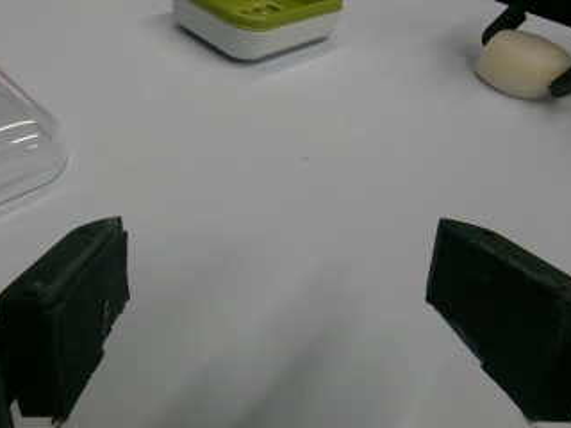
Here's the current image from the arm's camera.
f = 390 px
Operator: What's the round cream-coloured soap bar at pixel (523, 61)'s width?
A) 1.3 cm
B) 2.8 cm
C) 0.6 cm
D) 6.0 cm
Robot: D
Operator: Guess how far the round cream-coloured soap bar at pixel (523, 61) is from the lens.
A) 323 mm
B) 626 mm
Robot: A
